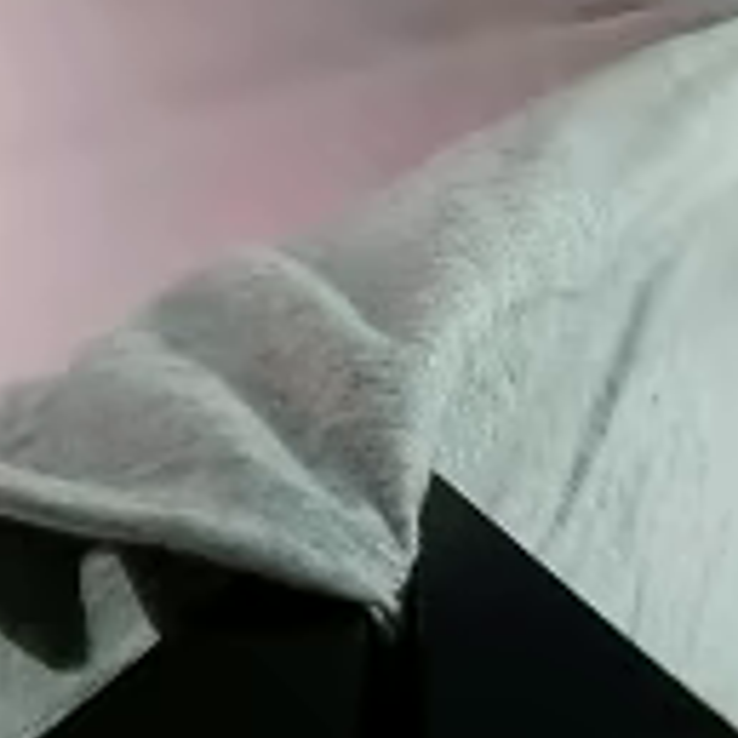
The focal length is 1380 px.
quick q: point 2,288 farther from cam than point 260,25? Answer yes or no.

no

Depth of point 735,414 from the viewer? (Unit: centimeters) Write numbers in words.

fifty-nine centimetres

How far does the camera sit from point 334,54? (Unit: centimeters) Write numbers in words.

thirty-seven centimetres

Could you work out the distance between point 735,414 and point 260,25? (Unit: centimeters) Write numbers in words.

thirty-two centimetres

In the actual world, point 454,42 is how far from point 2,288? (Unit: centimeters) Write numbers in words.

nineteen centimetres

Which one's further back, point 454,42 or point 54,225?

point 454,42

